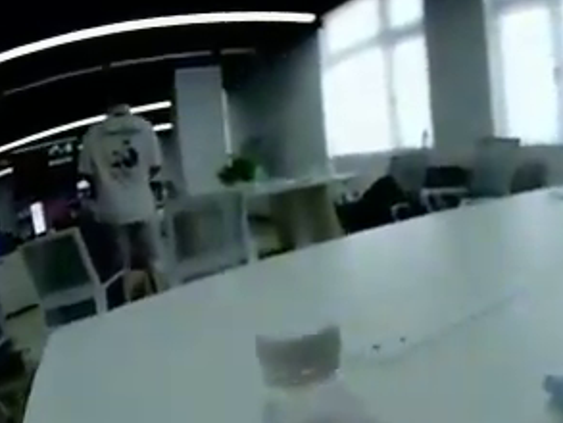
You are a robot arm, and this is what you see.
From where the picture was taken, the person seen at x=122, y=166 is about 240.2 centimetres away.
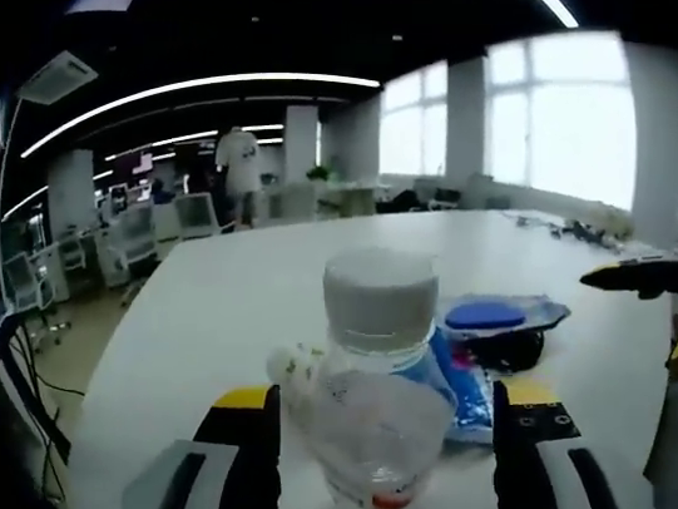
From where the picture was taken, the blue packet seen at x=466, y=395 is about 20.4 centimetres away.
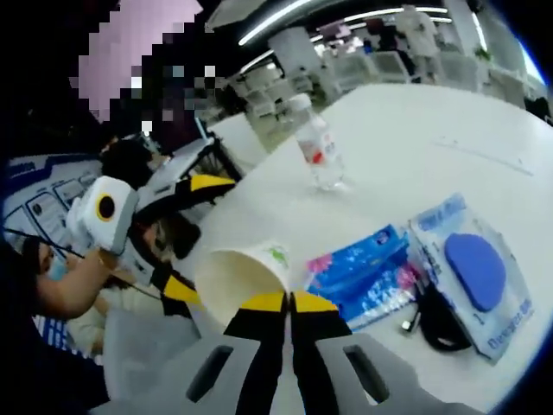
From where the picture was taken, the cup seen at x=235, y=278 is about 12.2 centimetres away.
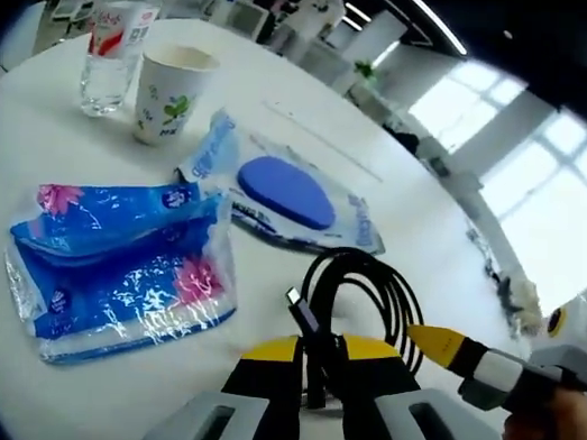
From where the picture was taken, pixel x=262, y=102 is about 37.4 centimetres away.
